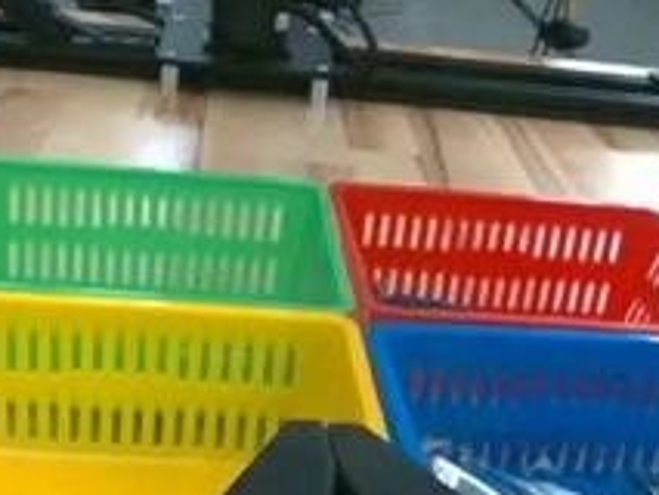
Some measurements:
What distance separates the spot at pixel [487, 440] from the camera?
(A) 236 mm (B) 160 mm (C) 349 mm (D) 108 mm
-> C
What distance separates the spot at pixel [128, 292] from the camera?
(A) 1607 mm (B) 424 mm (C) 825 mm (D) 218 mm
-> B
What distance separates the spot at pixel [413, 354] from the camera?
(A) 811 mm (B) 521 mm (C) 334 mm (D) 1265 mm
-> C
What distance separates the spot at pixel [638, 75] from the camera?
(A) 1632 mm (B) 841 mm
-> B
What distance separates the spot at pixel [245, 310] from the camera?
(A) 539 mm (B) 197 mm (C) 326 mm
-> C
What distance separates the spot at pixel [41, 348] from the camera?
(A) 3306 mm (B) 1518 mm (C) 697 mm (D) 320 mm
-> D
